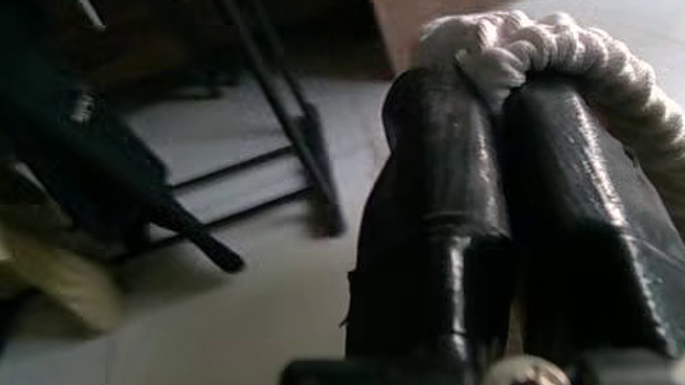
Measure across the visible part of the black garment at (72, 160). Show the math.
Physical size ~ 14.4 cm
Edge pixels: (44, 184), (121, 121)
Apparent size = sqrt((121 - 44)**2 + (184 - 121)**2) = 99 px
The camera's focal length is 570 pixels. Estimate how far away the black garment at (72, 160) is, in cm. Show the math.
Distance from the camera = focal length * physical size / apparent size = 570 * 14.4 / 99 = 82.9 cm
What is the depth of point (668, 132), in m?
0.093
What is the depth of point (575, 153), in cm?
6.9
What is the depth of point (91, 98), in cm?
86.8
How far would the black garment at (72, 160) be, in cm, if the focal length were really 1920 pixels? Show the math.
Distance from the camera = focal length * physical size / apparent size = 1920 * 14.4 / 99 = 279.3 cm
